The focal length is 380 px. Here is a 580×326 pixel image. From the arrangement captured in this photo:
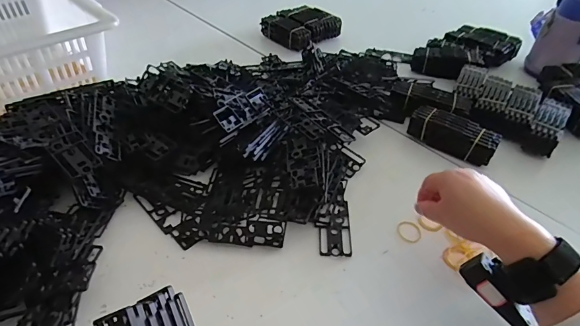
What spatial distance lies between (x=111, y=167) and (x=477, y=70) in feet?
2.115

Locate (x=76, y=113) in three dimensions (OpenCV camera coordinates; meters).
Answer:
(-0.287, -0.067, 0.516)

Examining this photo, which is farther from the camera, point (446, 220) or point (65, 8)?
point (65, 8)

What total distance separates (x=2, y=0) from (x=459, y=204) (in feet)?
3.075

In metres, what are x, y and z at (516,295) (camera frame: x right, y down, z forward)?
(0.205, 0.120, 0.347)

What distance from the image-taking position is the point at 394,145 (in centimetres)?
60.9

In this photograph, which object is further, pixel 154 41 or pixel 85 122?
pixel 154 41

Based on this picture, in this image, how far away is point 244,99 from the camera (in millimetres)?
596

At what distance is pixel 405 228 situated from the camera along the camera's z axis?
1.598 ft

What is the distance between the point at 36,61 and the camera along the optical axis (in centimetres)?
72.7

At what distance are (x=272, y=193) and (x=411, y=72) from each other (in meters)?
0.447

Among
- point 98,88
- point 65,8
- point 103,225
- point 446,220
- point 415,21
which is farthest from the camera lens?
point 415,21

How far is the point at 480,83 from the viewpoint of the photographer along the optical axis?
68.4cm

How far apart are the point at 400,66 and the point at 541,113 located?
11.34 inches

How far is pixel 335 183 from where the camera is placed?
0.520 meters

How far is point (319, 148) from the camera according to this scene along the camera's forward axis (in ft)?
1.764

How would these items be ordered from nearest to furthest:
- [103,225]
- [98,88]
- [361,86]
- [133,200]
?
[103,225] < [133,200] < [98,88] < [361,86]

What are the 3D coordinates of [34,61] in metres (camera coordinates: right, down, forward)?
(-0.483, -0.192, 0.725)

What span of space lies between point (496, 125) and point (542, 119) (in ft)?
0.240

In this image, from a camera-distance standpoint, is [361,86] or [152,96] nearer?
[152,96]

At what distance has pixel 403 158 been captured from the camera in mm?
595

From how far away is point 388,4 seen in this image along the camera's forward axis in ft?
5.651

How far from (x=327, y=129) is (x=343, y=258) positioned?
18.9cm
